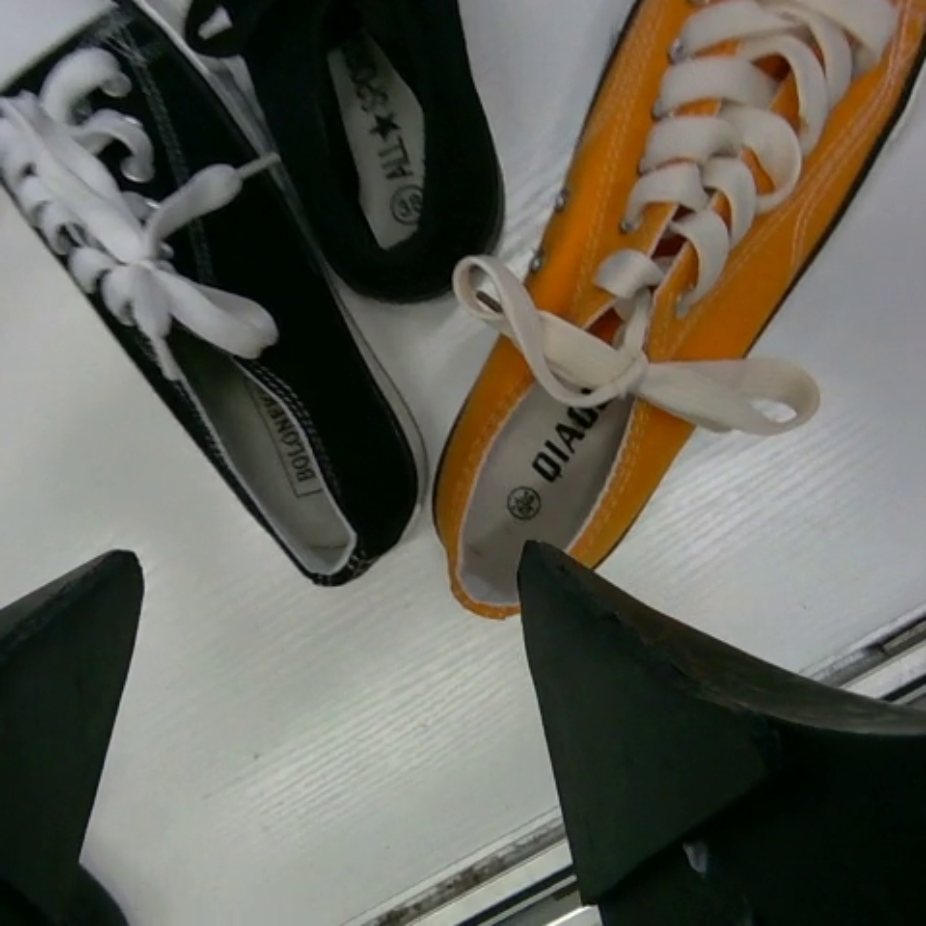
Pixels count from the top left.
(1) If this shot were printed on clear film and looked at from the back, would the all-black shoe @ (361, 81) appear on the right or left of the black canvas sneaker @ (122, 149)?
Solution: Left.
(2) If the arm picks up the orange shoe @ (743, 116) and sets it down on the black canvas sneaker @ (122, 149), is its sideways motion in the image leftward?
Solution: Yes.
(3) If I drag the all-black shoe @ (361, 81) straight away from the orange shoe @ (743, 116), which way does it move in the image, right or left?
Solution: Left.
